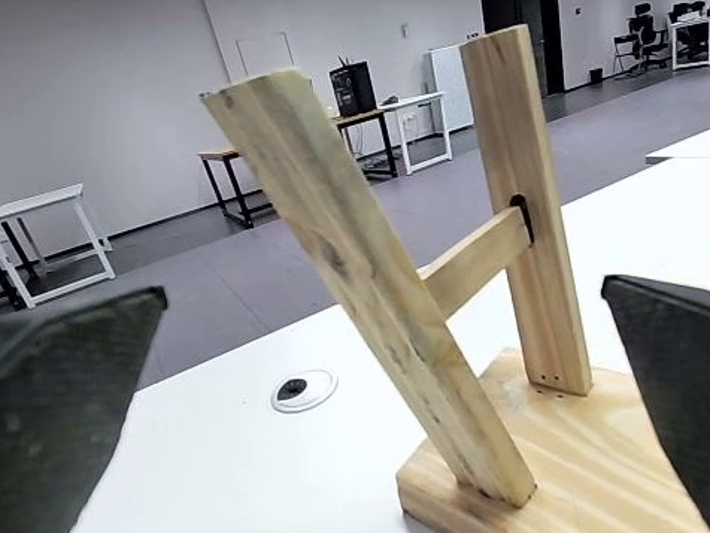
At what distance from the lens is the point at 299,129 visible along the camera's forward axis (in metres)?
0.146

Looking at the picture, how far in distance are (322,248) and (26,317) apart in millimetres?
118

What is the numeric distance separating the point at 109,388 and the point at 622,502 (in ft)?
0.754

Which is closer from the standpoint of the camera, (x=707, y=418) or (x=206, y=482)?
(x=707, y=418)

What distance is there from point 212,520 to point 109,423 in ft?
0.841

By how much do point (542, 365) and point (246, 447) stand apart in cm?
22.3

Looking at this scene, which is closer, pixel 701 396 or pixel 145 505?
pixel 701 396

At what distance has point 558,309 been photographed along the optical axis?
0.259 metres

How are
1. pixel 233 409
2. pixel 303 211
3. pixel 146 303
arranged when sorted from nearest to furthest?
1. pixel 146 303
2. pixel 303 211
3. pixel 233 409

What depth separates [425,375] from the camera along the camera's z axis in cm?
18.4

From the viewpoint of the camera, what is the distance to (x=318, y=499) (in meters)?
0.283

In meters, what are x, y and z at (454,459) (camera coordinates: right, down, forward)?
(0.049, 0.095, 0.222)

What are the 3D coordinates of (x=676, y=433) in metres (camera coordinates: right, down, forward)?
(0.053, 0.027, 0.074)

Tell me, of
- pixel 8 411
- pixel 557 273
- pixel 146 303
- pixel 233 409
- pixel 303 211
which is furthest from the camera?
pixel 233 409

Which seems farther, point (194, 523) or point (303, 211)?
point (194, 523)

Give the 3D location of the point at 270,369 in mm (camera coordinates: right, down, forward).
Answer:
(-83, 101, 438)

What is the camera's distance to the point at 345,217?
6.16 inches

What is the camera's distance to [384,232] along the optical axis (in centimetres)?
16.2

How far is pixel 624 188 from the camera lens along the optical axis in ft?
2.327

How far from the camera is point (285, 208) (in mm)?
173

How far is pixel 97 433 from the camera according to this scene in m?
0.069
